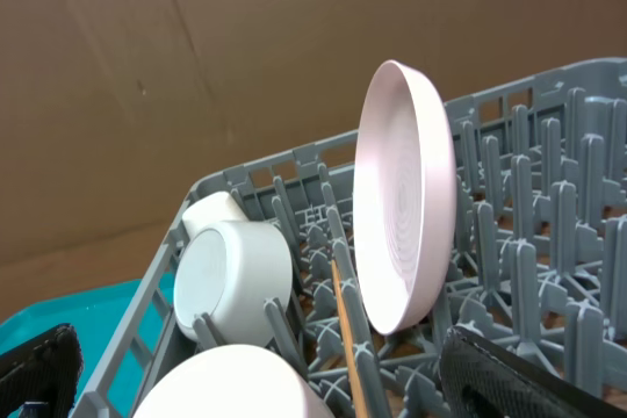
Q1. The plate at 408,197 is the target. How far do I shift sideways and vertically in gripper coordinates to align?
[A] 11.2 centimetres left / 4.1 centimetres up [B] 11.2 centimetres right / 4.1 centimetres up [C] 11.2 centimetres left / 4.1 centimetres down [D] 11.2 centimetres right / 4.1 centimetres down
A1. D

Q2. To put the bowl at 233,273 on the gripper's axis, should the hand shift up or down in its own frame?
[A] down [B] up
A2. A

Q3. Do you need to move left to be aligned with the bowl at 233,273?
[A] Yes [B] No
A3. A

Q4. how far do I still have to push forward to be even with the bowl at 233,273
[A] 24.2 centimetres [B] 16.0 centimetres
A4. B

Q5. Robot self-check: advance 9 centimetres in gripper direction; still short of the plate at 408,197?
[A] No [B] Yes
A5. B

